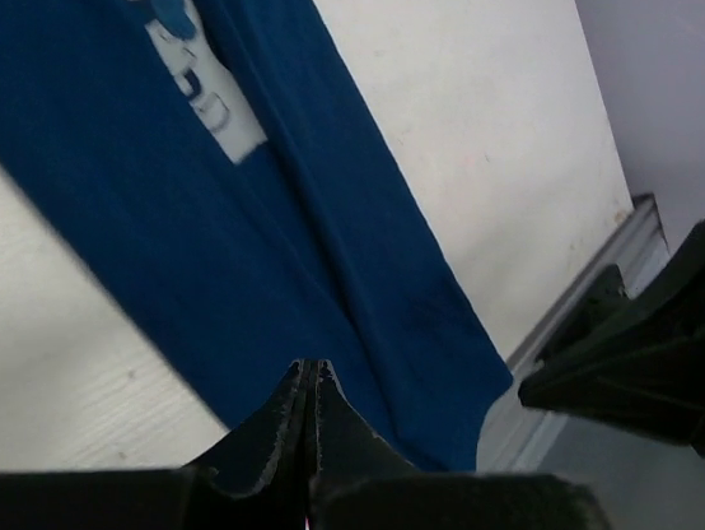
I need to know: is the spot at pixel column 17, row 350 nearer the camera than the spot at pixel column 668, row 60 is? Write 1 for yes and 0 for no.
1
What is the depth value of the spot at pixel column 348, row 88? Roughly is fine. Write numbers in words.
Three hundred forty-one millimetres.
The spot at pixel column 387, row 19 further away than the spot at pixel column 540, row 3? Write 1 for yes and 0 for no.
0
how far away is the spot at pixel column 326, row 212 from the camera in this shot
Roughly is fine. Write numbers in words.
Three hundred nine millimetres.
